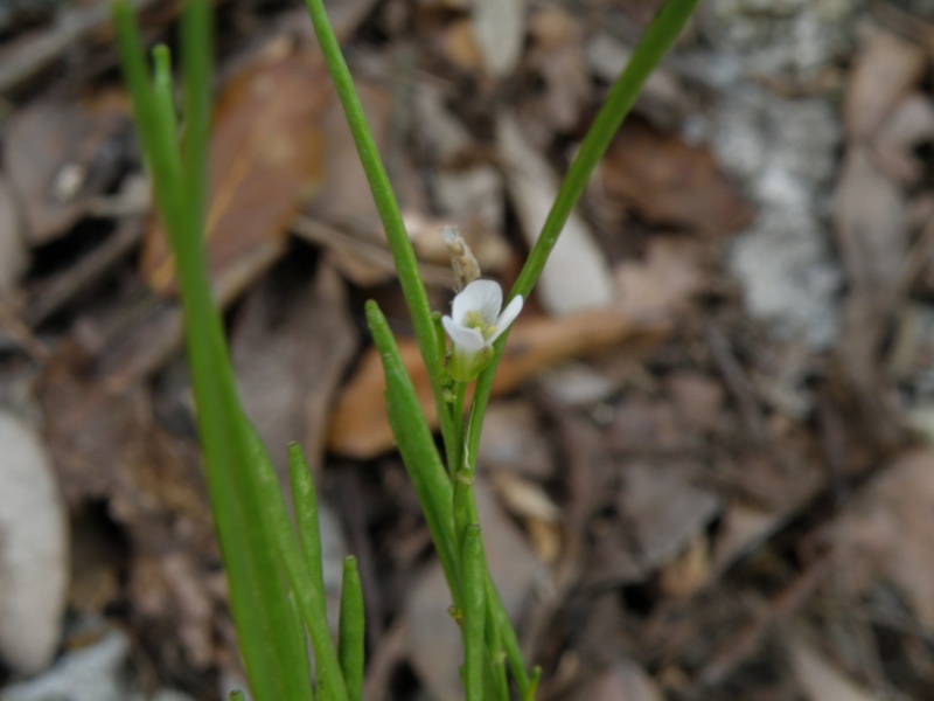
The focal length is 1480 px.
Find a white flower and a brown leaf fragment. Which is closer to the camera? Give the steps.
White flower: at (476, 326), depth ≈ 9.1 cm
Brown leaf fragment: at (515, 369), depth ≈ 17.8 cm
Depths: 9.1 < 17.8
Closer: white flower
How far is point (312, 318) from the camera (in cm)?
16.9
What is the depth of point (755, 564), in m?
0.181
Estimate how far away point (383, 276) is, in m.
0.173
